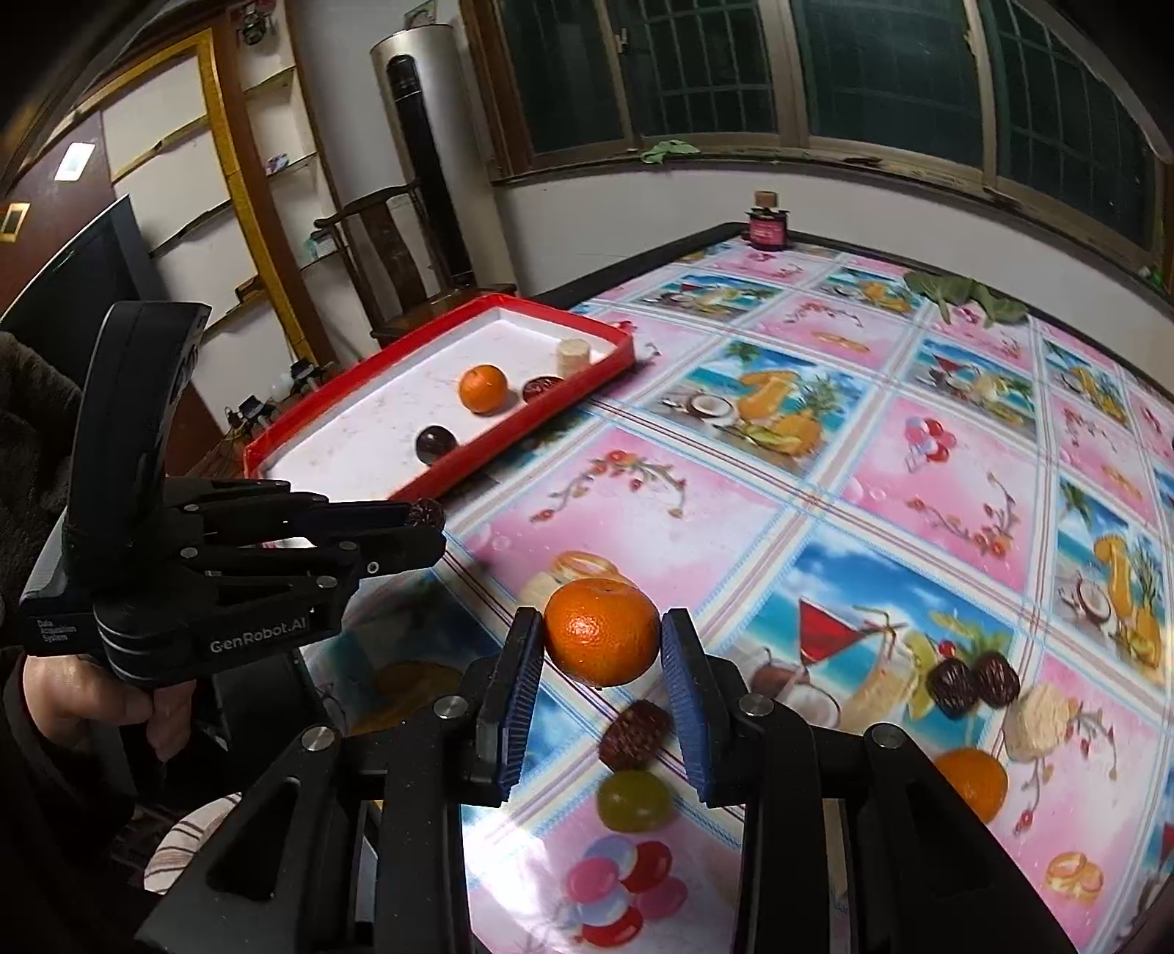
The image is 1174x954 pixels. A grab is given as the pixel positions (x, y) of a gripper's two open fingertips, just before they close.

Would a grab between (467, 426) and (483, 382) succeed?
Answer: Yes

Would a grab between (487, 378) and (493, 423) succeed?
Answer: Yes

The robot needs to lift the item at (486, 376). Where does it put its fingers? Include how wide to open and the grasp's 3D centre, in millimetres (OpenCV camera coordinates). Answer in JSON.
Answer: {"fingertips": [[449, 403], [525, 395]], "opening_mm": 63, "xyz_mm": [-84, -79, 324]}

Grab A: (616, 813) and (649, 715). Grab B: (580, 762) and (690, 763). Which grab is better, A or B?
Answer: B

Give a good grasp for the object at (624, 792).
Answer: [[571, 770], [697, 765]]

